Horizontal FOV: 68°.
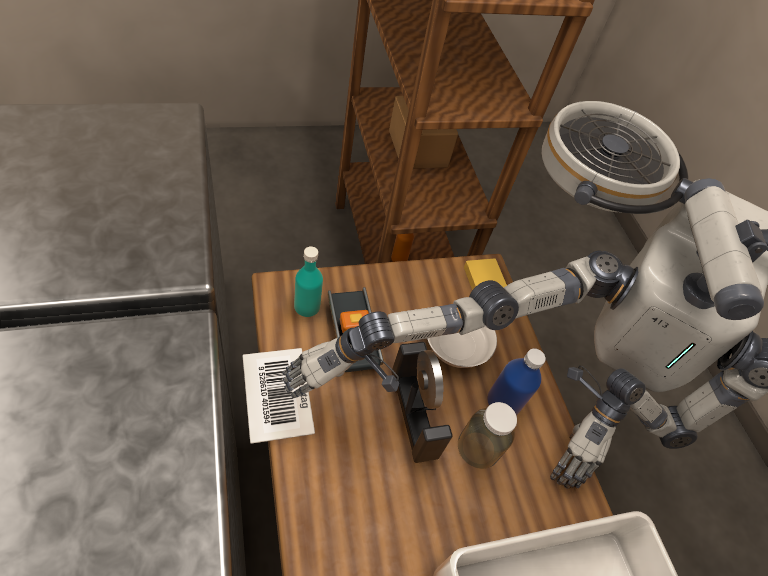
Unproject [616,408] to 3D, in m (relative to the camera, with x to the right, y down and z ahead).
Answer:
(0.489, 0.253, 1.203)

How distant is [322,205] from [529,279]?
1.747 metres

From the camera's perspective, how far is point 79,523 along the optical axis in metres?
1.024

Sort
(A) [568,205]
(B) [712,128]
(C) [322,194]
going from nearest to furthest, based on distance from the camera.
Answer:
1. (B) [712,128]
2. (C) [322,194]
3. (A) [568,205]

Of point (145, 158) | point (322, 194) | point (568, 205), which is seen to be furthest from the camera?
point (568, 205)

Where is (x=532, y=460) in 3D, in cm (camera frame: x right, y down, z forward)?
(33.8, 39.3, 130.4)

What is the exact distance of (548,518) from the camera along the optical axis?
1.230m

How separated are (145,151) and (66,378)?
2.256ft

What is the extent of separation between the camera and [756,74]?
2.202 meters

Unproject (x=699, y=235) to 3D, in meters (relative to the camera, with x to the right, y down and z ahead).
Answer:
(0.597, -0.099, 1.083)

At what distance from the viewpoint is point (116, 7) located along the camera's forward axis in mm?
2435

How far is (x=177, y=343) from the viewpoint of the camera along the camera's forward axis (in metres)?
1.264

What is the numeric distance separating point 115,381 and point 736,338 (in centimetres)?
127.3

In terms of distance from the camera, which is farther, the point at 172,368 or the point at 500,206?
the point at 500,206

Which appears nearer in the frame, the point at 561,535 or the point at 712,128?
the point at 561,535

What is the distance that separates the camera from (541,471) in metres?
1.292

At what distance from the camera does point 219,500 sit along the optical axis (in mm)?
1083

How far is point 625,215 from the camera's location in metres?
2.992

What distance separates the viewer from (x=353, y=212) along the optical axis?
2463 mm

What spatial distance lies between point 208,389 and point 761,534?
2116 millimetres

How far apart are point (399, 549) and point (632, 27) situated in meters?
2.751

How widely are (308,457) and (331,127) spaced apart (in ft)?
7.567

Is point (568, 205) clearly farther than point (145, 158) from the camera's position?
Yes
